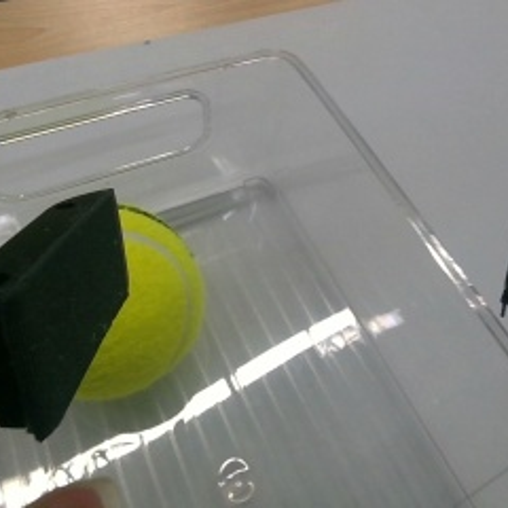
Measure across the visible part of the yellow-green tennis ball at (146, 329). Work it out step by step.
Physical size ≈ 5.5 cm
Opposite edges: (132, 393), (169, 228)
Size in pixels = sqrt((169 - 132)^2 + (393 - 228)^2) = 169 px
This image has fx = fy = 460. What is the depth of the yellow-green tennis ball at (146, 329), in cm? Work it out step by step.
Distance = focal length * physical size / size in pixels = 460 * 5.5 / 169 = 15.0 cm
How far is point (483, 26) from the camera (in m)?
0.346
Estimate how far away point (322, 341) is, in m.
0.199
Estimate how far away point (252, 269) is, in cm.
21.2
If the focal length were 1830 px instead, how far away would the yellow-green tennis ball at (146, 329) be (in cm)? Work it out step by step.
Distance = focal length * physical size / size in pixels = 1830 * 5.5 / 169 = 59.6 cm
